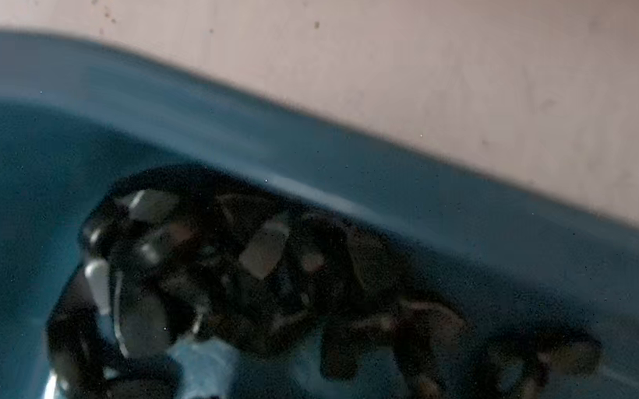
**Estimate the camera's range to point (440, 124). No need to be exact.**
about 99 millimeters

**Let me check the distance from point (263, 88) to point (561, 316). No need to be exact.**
about 68 millimeters

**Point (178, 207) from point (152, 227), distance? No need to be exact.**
about 6 millimeters

